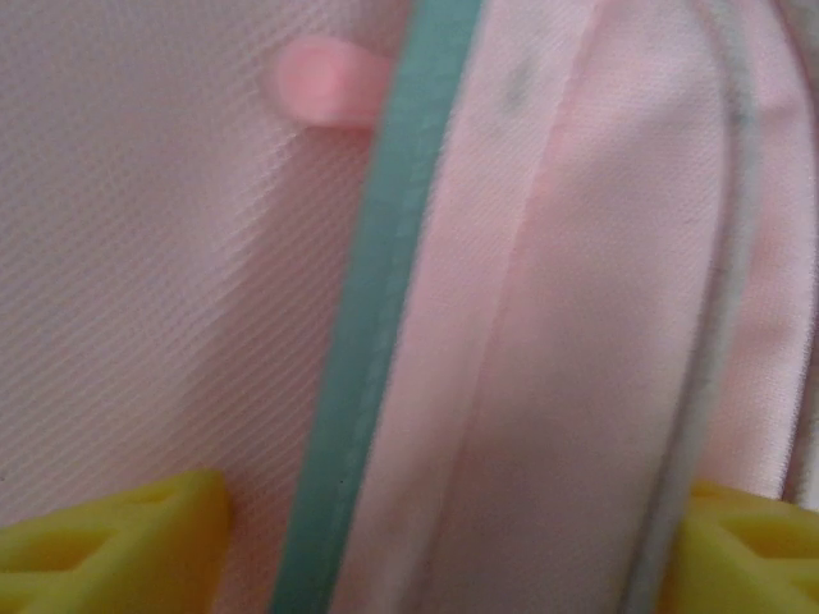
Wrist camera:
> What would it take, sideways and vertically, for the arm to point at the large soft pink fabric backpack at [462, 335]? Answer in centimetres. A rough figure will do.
right: 1, up: 3
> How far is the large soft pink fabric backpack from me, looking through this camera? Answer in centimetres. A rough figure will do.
8
